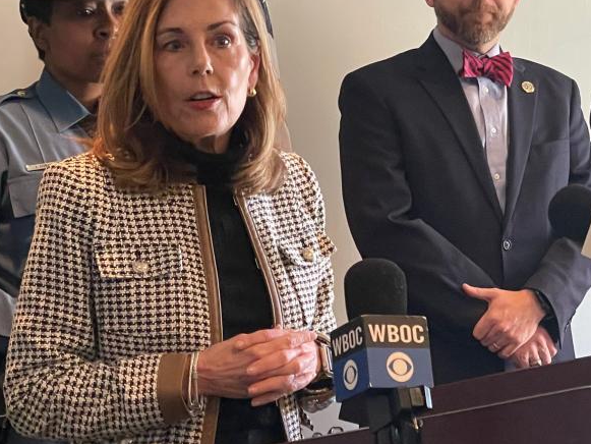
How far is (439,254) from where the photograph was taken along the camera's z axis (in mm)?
2529

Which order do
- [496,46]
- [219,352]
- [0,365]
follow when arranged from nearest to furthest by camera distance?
[219,352] → [0,365] → [496,46]

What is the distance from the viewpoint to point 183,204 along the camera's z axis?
1.67 m

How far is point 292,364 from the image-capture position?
1519mm

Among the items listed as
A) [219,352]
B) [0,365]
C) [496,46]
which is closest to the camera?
[219,352]

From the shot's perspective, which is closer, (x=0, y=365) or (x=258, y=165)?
(x=258, y=165)

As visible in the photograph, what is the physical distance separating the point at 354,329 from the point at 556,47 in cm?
263

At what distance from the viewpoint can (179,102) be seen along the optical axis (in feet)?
5.50

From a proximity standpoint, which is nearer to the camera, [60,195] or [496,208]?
[60,195]

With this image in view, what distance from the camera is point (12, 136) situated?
2.41 m

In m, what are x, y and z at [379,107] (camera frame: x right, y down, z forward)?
(0.20, -0.27, 2.70)

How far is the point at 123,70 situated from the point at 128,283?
314 mm

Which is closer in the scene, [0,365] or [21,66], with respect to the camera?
[0,365]

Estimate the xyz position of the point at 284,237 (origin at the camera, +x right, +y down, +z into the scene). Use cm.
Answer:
(-2, 2, 173)

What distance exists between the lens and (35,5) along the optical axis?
2465mm

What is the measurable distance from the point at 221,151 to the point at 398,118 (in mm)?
1011

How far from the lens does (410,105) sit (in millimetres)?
2695

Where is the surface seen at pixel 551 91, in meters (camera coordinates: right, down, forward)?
(0.62, -0.32, 2.79)

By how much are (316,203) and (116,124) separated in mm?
361

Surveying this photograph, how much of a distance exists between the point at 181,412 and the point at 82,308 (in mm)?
195

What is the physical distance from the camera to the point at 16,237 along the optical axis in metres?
2.37

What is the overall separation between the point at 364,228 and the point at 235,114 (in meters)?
0.96

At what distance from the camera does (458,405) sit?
5.43ft
